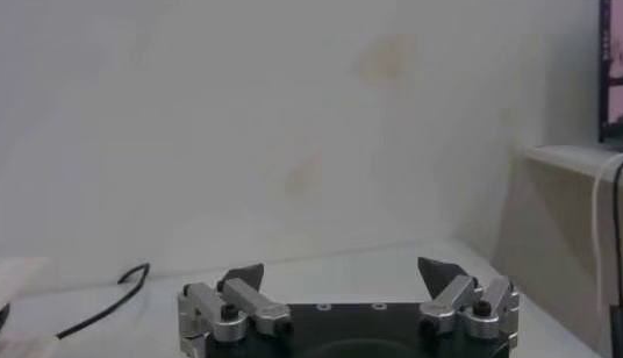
Seen from the camera, point (50, 272) lies at a depth of 0.631 meters.
From the lens, point (29, 217) is about 0.610 meters away.
Point (357, 70) lies at roughly 0.615 meters from the camera.
The estimated depth of point (320, 154) from the camera is 0.638 meters.
Between point (505, 71) and point (266, 270), the distance is 0.530 meters.
Measured in 3D, the distance from point (320, 154) to point (586, 44) is 0.512 meters.
